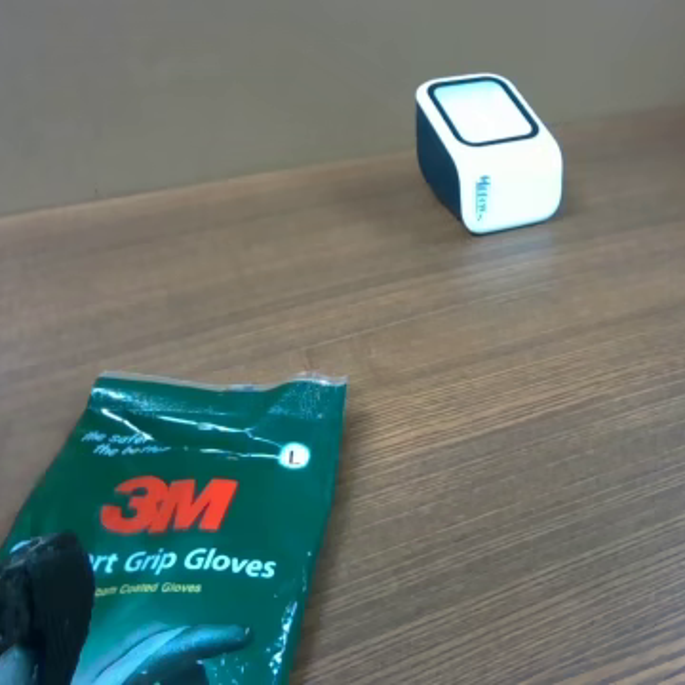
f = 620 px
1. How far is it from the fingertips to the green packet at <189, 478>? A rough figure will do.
Approximately 212 mm.
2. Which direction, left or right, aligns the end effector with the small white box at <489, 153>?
From what I can see, right.
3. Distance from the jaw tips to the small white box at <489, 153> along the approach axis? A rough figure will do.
Looks like 406 mm.
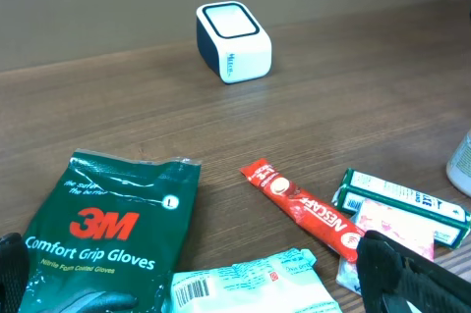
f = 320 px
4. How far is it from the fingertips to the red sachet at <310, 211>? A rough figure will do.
Approximately 201 mm.
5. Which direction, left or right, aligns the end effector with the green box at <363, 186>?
From what I can see, right.
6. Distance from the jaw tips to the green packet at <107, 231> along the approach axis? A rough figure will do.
Looks like 128 mm.
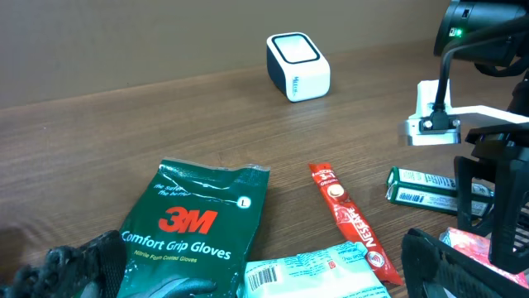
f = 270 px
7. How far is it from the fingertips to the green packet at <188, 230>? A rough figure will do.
Approximately 180 mm.
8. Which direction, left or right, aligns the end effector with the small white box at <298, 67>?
From what I can see, right.
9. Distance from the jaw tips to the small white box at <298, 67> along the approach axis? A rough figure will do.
Looks like 406 mm.
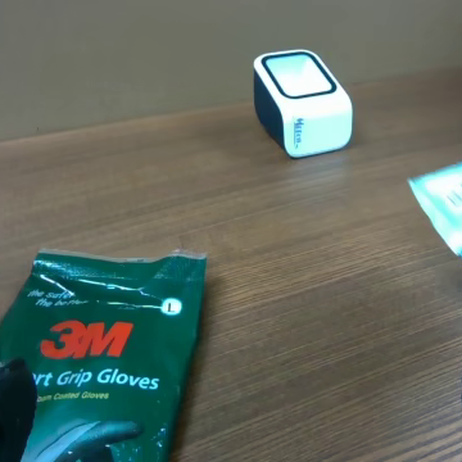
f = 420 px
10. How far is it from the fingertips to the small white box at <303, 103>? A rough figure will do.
Approximately 411 mm.
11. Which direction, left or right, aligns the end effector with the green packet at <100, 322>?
From what I can see, left.
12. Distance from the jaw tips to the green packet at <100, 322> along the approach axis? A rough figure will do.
Looks like 153 mm.
